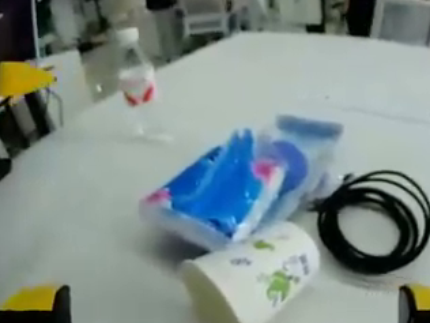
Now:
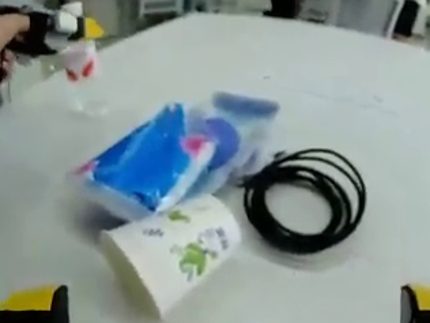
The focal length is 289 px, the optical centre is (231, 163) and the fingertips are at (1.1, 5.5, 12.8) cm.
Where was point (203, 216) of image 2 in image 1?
[286, 243]
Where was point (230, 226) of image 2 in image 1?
[311, 252]
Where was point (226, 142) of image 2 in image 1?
[295, 166]
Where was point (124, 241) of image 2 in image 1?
[212, 271]
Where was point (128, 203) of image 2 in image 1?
[206, 231]
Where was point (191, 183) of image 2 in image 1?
[265, 209]
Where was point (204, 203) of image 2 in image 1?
[285, 231]
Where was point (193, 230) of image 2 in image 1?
[278, 258]
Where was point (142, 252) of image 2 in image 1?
[230, 281]
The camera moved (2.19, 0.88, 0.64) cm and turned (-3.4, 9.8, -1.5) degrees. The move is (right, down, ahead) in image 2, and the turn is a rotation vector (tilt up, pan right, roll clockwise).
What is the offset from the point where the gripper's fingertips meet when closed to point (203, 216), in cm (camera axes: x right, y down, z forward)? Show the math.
In image 1: (286, 243)
Lens distortion: too large to triangulate
Estimated depth ≈ 18.7 cm
Right of the camera = (x - centre x) × depth / focal length = (203 - 231) × 18.7 / 289 = -1.8 cm
Down from the camera = (y - centre y) × depth / focal length = (216 - 163) × 18.7 / 289 = 3.4 cm
From the fingertips = (right, down, depth) - fingertips = (-1.8, 3.4, 18.7) - (1.1, 5.5, 12.8) = (-2.9, -2.1, 5.9) cm
Between the fingers? no
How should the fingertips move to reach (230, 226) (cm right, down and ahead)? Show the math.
In image 1: (311, 252)
Lens distortion: too large to triangulate
Estimated depth ≈ 19.4 cm
Right of the camera = (x - centre x) × depth / focal length = (230 - 231) × 19.4 / 289 = -0.1 cm
Down from the camera = (y - centre y) × depth / focal length = (226 - 163) × 19.4 / 289 = 4.2 cm
From the fingertips = (right, down, depth) - fingertips = (-0.1, 4.2, 19.4) - (1.1, 5.5, 12.8) = (-1.2, -1.3, 6.6) cm
Between the fingers? no
